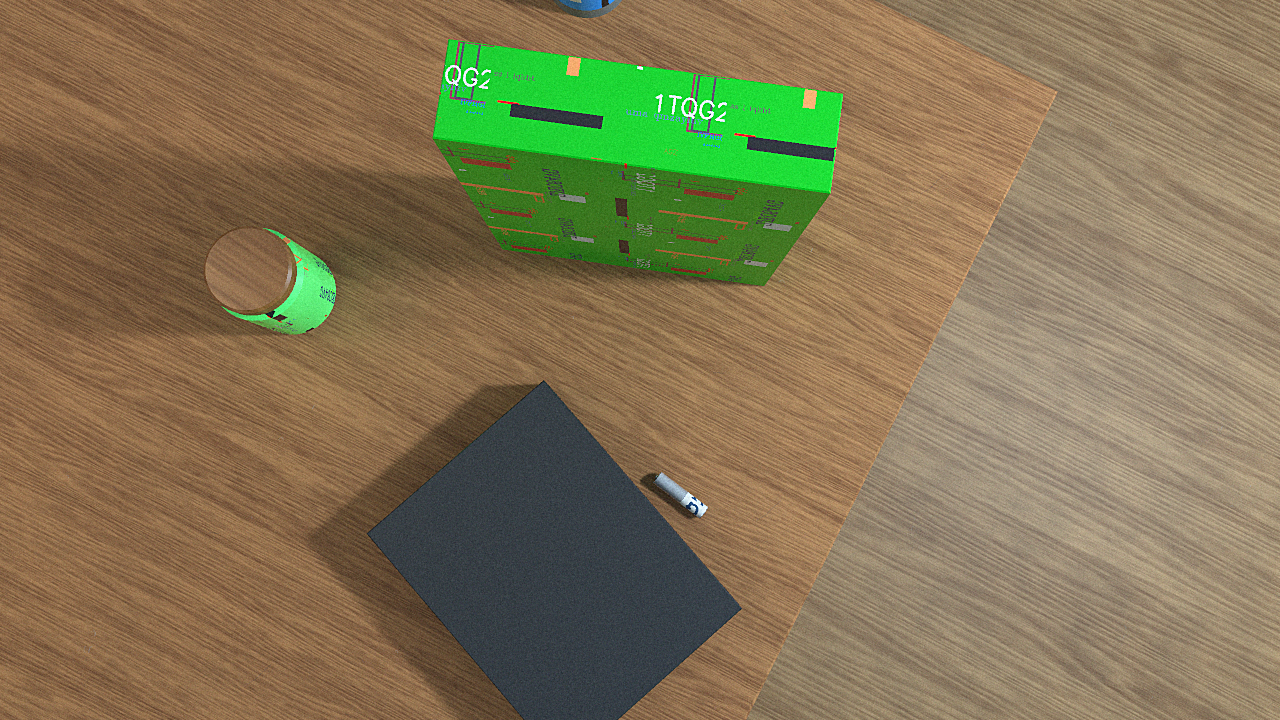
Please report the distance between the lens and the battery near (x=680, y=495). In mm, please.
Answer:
836 mm
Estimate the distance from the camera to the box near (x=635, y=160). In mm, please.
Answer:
566 mm
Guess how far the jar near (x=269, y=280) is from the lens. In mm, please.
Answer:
752 mm
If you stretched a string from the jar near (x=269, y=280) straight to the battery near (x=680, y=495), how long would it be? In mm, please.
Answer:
329 mm
